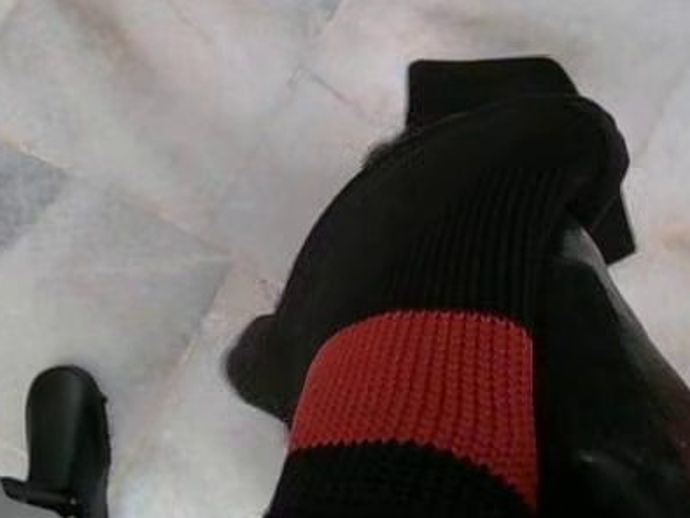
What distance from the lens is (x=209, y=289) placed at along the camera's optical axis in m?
0.67

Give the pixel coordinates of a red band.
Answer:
(422, 384)

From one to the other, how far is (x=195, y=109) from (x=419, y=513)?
643 millimetres

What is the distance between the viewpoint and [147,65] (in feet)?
2.27

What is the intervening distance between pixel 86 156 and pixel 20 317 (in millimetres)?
163

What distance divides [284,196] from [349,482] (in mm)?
598

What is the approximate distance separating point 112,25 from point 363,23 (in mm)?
244

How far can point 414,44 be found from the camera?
694mm

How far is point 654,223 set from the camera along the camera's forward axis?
2.254 ft

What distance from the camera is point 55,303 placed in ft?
2.21

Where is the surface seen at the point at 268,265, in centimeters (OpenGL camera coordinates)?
(-7.1, -0.6, -67.5)

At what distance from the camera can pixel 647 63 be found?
69.6 centimetres

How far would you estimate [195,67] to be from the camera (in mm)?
692

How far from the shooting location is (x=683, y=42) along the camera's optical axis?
2.289ft

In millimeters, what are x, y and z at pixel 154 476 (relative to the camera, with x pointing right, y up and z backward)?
(-173, -200, -663)
